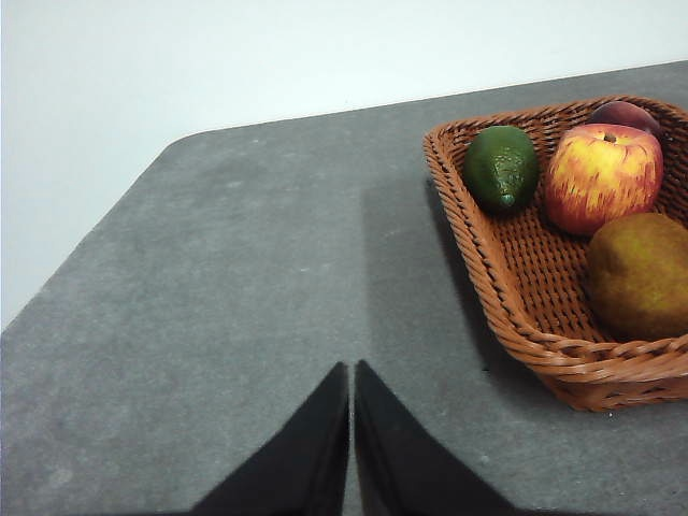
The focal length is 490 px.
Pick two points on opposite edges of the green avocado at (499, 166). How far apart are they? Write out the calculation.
True span ≈ 7.2 cm
Edge pixels: (486, 127), (515, 212)
Apparent span = √((515 − 486)² + (212 − 127)²) = 90 px
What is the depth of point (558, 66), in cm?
68.2
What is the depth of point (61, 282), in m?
0.411
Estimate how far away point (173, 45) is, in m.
0.647
